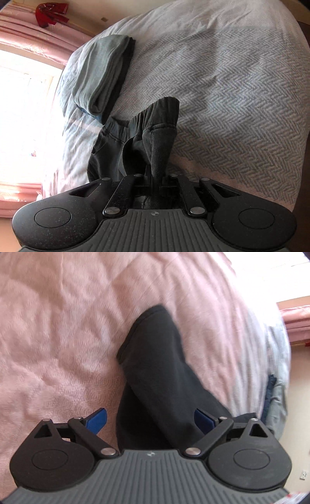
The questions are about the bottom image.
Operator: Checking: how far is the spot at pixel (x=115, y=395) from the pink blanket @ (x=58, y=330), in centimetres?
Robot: 11.6
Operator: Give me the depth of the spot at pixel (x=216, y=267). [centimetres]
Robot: 28.9
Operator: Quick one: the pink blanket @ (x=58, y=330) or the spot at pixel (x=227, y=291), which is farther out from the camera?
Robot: spot at pixel (x=227, y=291)
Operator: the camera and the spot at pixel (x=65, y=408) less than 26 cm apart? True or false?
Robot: true
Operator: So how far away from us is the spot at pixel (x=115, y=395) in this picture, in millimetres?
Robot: 182
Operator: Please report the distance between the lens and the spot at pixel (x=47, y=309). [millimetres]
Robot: 140
